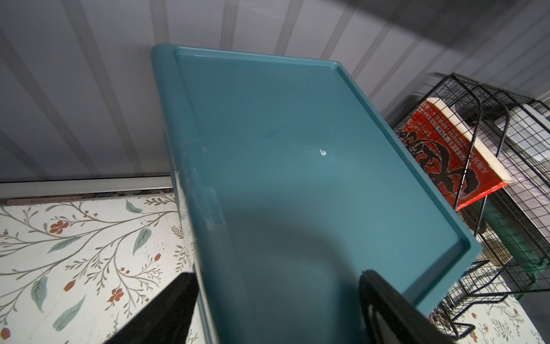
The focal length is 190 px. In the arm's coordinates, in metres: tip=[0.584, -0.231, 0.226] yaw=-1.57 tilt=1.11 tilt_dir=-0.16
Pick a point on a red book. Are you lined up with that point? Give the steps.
Red book: at (436, 134)
Spot straight below the gripper: (274, 280)
Error right in the image ≈ 0.266 m
Error up in the image ≈ 0.197 m
Image right, in the arm's axes = (cos(yaw), sin(yaw)) = (cos(-1.57), sin(-1.57)) = (0.001, -1.000)
Image up, in the arm's axes = (-sin(yaw), cos(yaw)) = (1.000, 0.001)
Move = error right · image right + error up · image up = 0.266 · (0.001, -1.000) + 0.197 · (1.000, 0.001) = (0.197, -0.266) m
Target = tip + move = (0.584, -0.231) + (0.197, -0.266) = (0.781, -0.497) m
Distance to move = √(0.197² + (-0.266)²) = 0.331 m
Lined up (within 0.02 m)? 0.331 ≥ 0.02, so no
